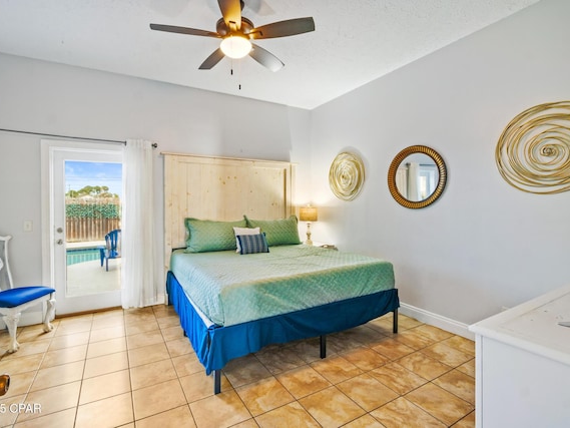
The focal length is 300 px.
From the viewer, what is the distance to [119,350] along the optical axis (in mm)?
2723

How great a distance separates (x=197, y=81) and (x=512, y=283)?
4.06m

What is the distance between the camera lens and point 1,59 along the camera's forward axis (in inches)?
124

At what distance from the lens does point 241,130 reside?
14.7ft

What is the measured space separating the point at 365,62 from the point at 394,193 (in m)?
1.53

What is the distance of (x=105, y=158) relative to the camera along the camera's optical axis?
372cm

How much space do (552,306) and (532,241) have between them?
4.97 feet

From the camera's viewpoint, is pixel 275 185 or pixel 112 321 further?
pixel 275 185

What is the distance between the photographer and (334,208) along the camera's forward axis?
458 centimetres

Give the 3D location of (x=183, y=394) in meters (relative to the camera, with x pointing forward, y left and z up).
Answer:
(2.08, 0.70, -1.25)

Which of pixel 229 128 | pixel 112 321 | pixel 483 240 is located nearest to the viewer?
pixel 483 240

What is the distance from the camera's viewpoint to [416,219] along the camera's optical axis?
131 inches

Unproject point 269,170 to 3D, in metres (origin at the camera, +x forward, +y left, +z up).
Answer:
(4.70, 0.23, 0.68)

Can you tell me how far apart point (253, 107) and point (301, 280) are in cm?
311

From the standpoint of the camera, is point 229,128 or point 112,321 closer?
point 112,321

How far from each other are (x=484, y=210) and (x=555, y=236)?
55cm

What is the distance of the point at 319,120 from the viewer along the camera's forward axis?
16.0ft

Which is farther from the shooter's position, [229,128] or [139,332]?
[229,128]

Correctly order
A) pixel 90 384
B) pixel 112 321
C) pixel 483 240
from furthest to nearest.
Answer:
pixel 112 321 > pixel 483 240 > pixel 90 384

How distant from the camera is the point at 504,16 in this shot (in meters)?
2.52

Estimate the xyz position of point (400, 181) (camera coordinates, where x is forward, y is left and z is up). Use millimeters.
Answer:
(3503, -1360, 379)

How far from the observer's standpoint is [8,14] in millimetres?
2525

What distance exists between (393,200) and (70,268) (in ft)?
12.9
